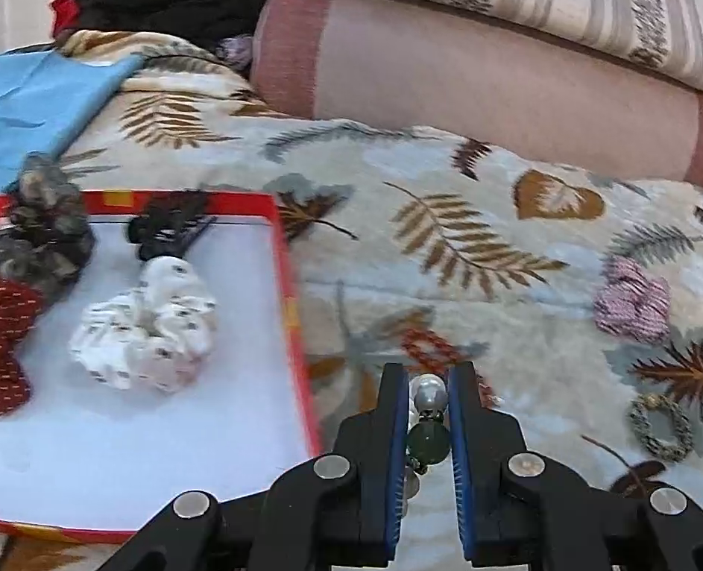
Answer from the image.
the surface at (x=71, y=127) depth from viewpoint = 43.3 cm
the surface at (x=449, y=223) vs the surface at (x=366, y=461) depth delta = 33.9 cm
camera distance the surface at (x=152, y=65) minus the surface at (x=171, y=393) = 32.2 cm
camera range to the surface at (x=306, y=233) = 38.5 cm
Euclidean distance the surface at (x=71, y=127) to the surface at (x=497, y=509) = 54.8 cm
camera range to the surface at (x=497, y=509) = 7.1 cm
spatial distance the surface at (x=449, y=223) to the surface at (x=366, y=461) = 36.4 cm
